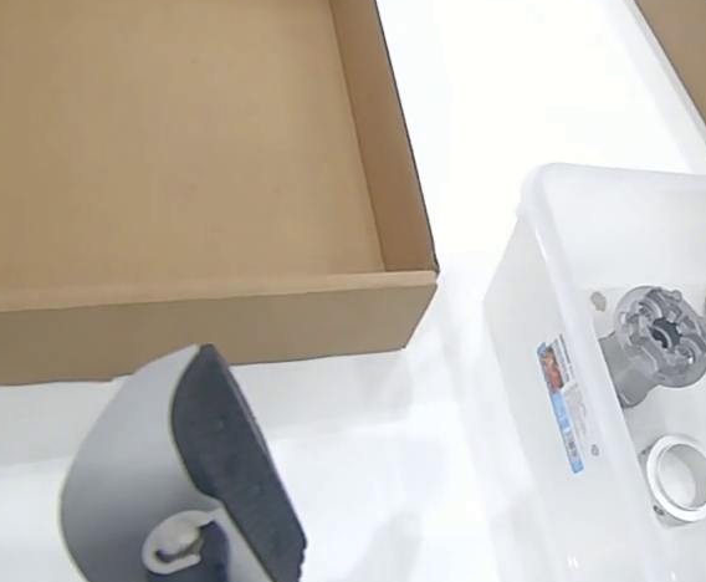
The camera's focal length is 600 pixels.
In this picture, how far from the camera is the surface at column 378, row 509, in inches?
It's roughly 10.7 in from the lens.

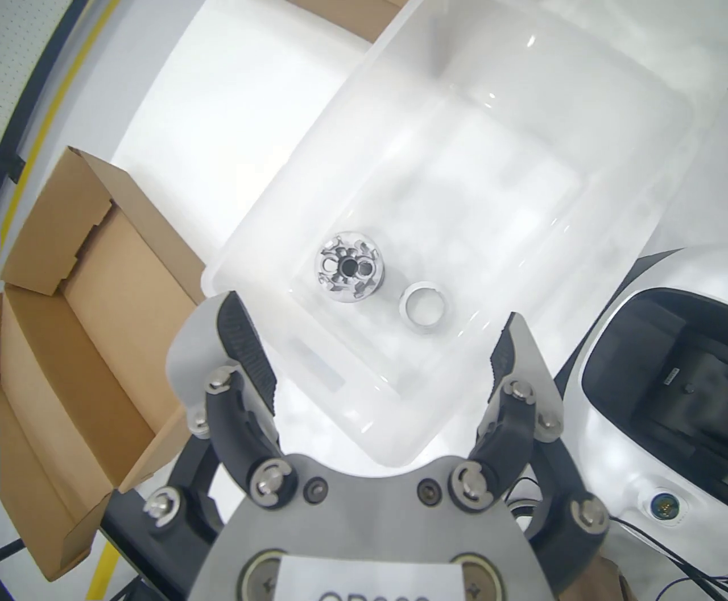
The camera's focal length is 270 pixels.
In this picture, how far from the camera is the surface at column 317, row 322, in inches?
It's roughly 11.0 in from the lens.

